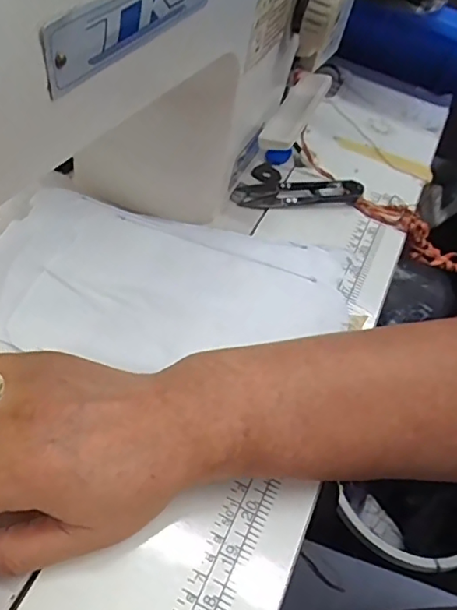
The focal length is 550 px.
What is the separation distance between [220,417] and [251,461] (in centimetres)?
2.6

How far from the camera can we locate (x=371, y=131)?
0.541 meters

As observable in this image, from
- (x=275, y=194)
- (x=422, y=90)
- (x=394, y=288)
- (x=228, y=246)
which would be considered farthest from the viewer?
(x=394, y=288)

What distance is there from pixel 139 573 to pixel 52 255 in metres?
0.203

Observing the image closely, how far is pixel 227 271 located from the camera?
1.236 ft

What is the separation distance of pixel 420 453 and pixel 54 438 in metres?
0.183

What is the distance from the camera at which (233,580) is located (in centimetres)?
25.5

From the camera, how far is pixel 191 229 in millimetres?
396

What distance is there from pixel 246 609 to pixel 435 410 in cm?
13.4

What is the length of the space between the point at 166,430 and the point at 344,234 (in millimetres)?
251

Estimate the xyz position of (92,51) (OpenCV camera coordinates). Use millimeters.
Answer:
(-45, -83, 181)

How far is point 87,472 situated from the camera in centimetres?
22.8

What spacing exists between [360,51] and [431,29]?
0.071 metres

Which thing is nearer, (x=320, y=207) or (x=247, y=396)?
(x=247, y=396)

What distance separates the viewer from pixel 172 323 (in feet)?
1.133

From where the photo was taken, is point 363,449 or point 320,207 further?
point 320,207

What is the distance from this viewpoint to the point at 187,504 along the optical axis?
27.6 centimetres

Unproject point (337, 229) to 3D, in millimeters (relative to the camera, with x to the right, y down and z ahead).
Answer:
(86, -60, 438)

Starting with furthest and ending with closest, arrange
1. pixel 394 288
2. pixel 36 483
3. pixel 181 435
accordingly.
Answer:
pixel 394 288 > pixel 181 435 > pixel 36 483

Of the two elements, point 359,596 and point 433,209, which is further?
point 433,209

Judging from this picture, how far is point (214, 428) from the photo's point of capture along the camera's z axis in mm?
253

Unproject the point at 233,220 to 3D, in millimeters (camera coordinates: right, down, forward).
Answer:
(4, -65, 420)

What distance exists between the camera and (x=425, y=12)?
0.518m
